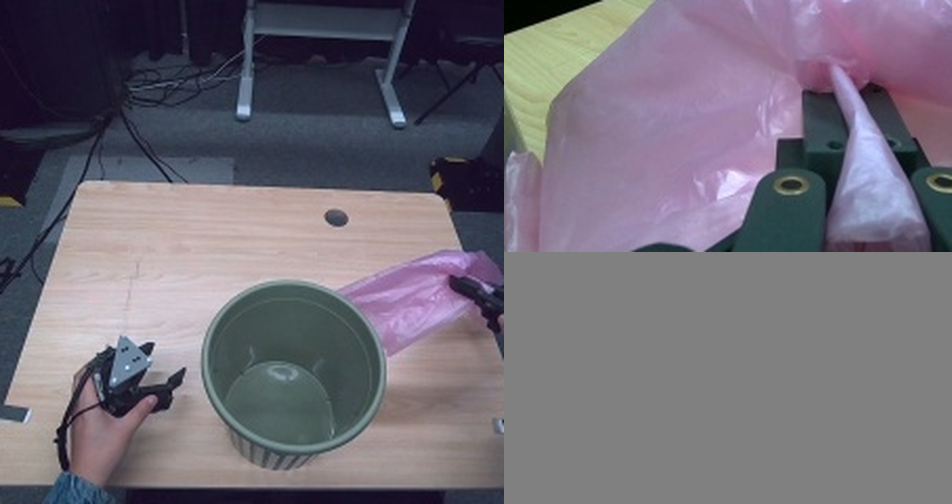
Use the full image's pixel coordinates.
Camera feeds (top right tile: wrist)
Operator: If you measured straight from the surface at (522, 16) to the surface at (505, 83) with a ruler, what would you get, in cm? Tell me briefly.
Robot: The 3D distance between the surface at (522, 16) and the surface at (505, 83) comes to 96.2 centimetres.
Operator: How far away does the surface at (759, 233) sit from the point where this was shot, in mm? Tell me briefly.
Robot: The surface at (759, 233) is at a depth of 63 millimetres.
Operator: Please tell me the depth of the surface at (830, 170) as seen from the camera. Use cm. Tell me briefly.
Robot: The range from the camera to the surface at (830, 170) is 8.4 centimetres.
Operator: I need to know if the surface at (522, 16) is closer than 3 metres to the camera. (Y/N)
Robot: Y
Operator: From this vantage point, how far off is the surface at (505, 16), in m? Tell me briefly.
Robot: The surface at (505, 16) is at a depth of 1.361 metres.
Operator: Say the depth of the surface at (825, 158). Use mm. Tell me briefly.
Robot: The surface at (825, 158) lies at roughly 84 millimetres from the camera.
